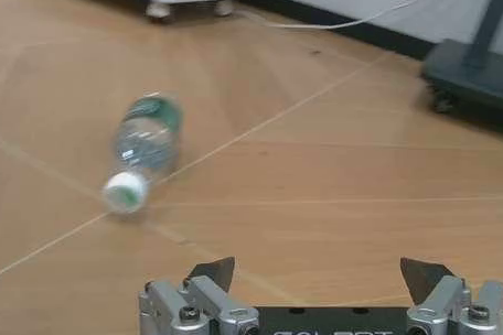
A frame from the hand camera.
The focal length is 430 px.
Q1. How wide is the bottle, so I know how far to open the claw in cm? Answer in a sentence.
A1. That'd be about 5.9 centimetres.

Q2. Estimate the camera's range to the bottle. Report lengths in cm. Answer in a sentence.
A2. It's roughly 42.2 centimetres from the lens.

